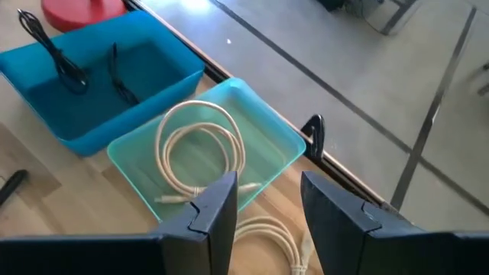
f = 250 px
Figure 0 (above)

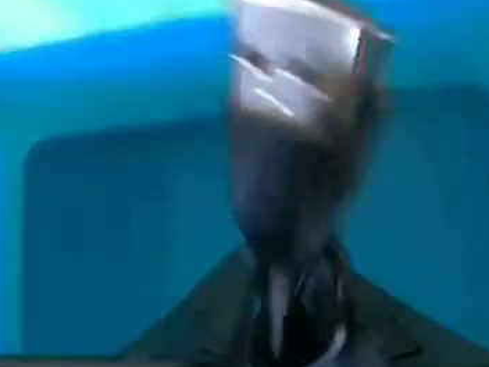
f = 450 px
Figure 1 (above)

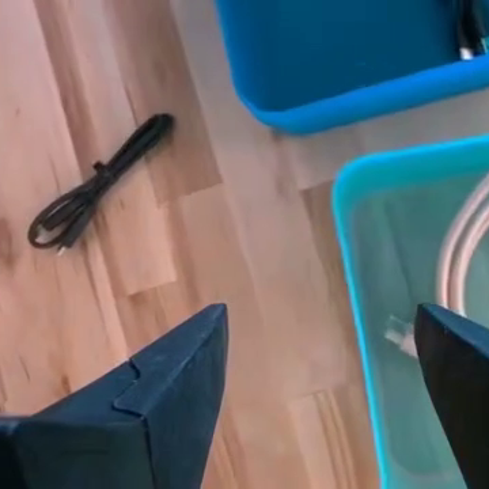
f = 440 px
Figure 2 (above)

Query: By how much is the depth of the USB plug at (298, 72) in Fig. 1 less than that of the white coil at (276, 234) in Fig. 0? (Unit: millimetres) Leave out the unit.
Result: 334
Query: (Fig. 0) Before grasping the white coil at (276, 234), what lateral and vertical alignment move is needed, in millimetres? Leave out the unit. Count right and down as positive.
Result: 31, 227
